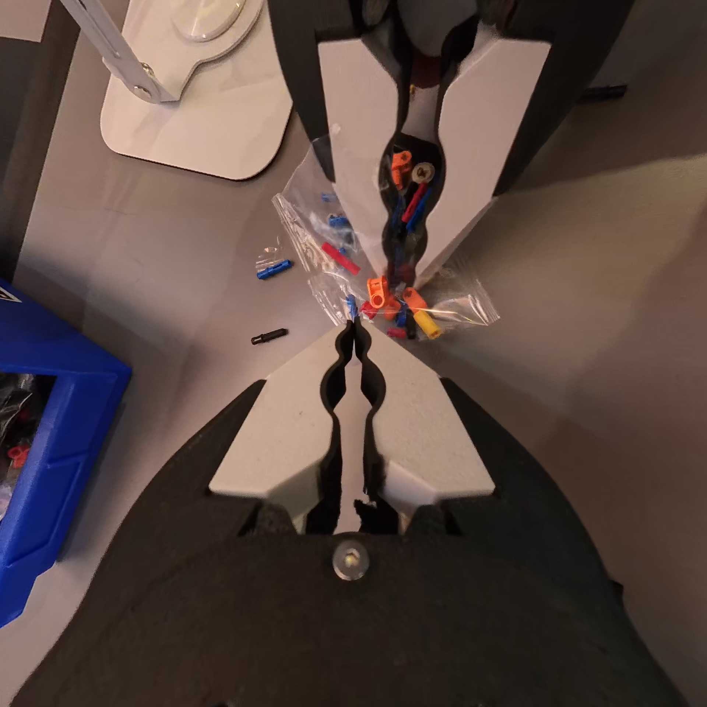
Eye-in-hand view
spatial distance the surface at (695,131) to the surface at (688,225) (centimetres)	4.4
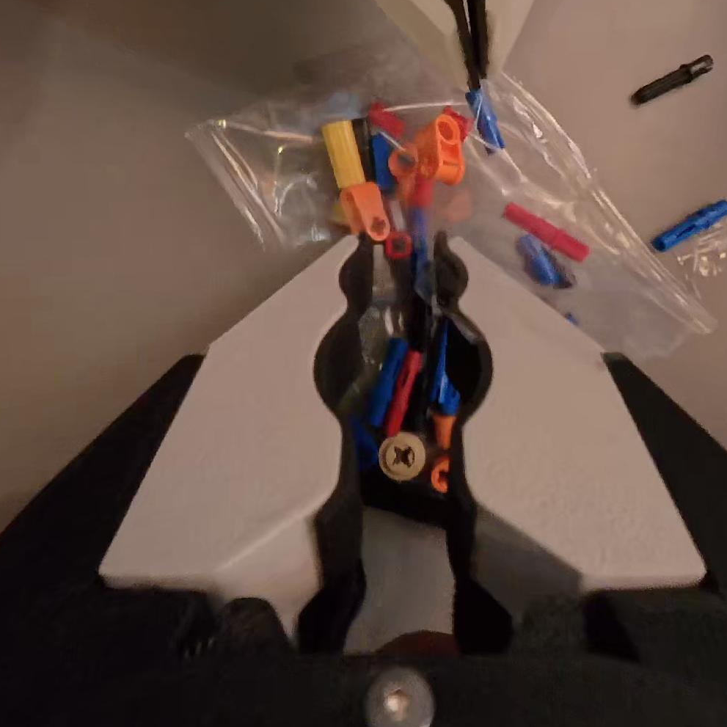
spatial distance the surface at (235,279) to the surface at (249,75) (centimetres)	5.8
